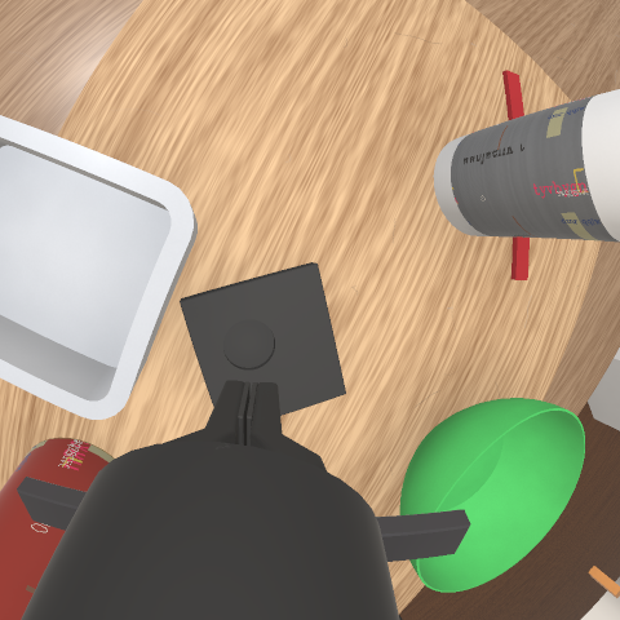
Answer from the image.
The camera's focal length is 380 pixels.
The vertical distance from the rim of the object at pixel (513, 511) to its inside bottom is 5.4 centimeters.
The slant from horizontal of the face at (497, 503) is 60°.
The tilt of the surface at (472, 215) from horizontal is 90°.
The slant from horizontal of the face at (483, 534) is 67°.
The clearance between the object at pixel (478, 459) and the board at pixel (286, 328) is 5.1 centimeters.
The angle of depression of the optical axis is 72°.
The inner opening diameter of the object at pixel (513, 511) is 11.6 centimeters.
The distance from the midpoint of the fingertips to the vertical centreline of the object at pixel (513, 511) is 14.8 centimeters.
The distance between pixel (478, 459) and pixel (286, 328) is 15.7 centimeters.
